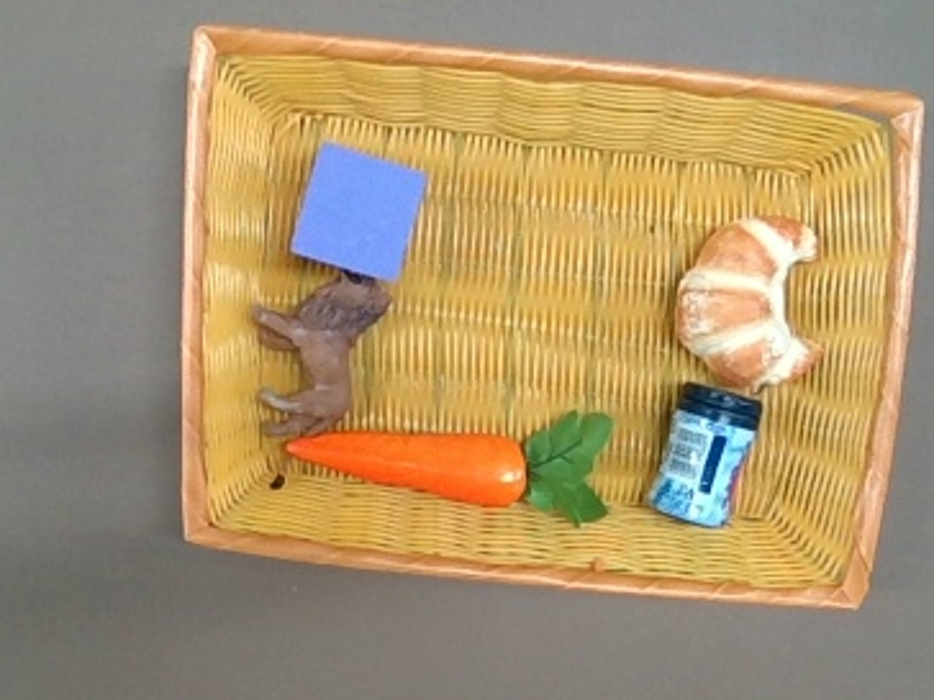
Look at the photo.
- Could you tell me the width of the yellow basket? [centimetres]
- ~39.3 centimetres
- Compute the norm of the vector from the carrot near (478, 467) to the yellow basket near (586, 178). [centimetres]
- ~18.3 centimetres
